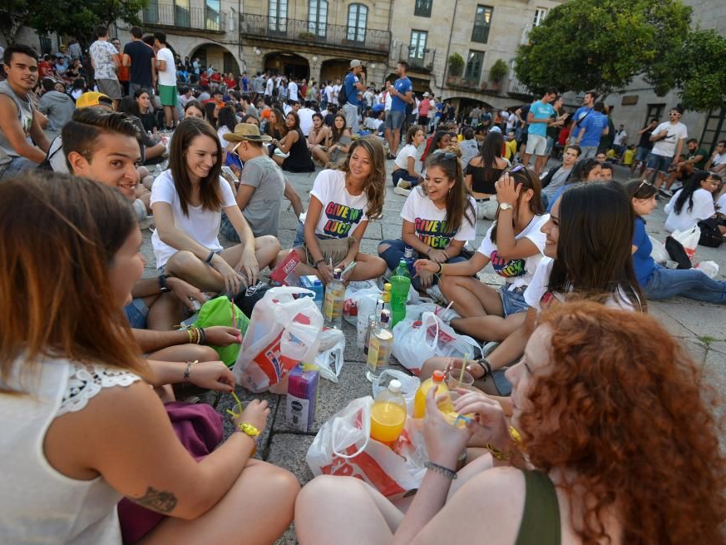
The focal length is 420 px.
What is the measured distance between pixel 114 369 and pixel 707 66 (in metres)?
16.9

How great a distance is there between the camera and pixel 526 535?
862 mm

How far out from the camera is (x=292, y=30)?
90.3ft

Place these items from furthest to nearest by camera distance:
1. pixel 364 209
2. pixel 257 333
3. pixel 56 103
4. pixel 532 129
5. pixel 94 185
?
pixel 532 129, pixel 56 103, pixel 364 209, pixel 257 333, pixel 94 185

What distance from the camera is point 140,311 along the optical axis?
8.60ft

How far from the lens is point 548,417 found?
100 centimetres

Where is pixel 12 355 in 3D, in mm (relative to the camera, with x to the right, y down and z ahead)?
(-759, 180, 910)

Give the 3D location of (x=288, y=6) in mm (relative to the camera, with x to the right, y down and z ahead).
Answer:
(-4809, -17137, 26992)

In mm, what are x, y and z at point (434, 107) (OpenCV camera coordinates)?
(3258, -7490, 19029)

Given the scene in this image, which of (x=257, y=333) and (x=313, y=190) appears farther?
(x=313, y=190)

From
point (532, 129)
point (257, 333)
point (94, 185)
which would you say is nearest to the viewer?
point (94, 185)

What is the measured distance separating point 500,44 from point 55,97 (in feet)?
93.6

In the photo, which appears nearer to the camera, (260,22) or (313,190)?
(313,190)

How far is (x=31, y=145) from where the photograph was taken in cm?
382

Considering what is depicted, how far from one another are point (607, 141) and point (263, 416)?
15647 millimetres

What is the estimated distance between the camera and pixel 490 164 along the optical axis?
6.51 m

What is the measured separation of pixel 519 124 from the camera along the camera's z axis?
55.9 feet

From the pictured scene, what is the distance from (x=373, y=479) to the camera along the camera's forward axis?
70.2 inches

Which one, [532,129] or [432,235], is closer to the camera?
[432,235]

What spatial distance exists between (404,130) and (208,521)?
55.3 feet

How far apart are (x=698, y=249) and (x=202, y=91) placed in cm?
1551

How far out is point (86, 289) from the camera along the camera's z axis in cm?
98

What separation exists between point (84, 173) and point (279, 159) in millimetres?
5906
